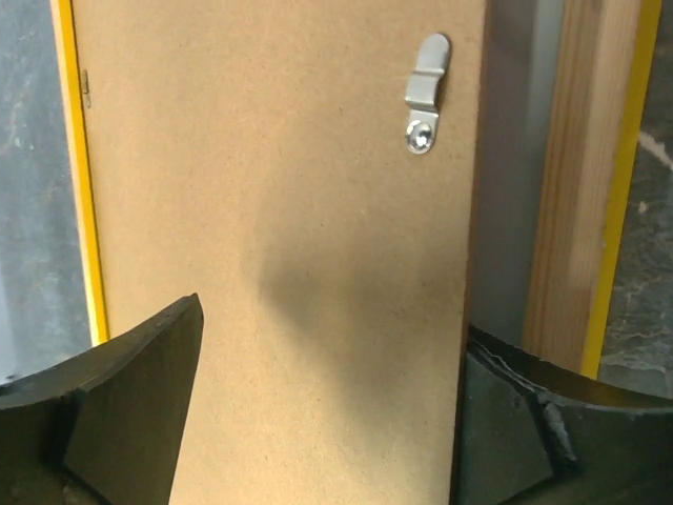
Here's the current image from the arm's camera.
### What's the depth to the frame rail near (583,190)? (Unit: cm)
12.4 cm

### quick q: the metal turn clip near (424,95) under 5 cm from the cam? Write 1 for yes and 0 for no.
0

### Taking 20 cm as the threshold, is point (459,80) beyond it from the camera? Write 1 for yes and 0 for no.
0

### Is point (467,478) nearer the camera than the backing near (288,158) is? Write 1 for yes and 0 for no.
1

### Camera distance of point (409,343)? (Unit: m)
0.130 m

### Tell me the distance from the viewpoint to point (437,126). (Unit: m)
0.116 m

